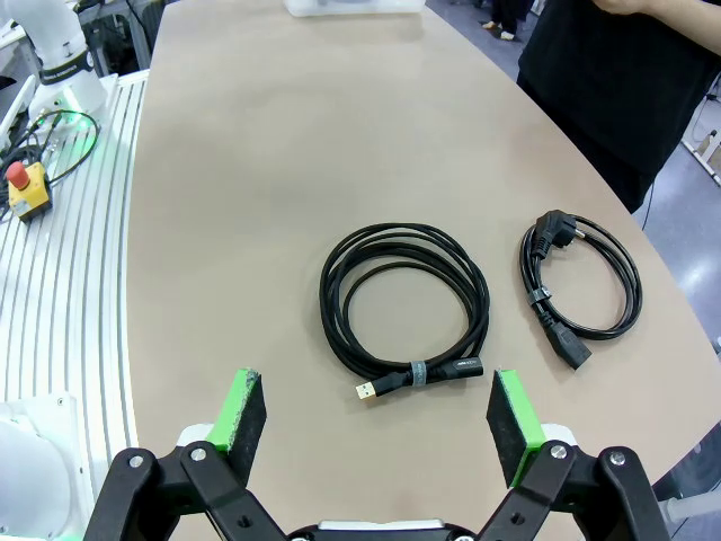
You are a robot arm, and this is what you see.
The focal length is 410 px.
Operator: I need to know which is nearer the camera, the spot at (x=288, y=396) or the spot at (x=318, y=251).
Robot: the spot at (x=288, y=396)
Operator: Range to the spot at (x=484, y=50)?
Robot: 2.616 m
Operator: Could you estimate how far the spot at (x=213, y=225) is from the camera?
Robot: 0.395 m
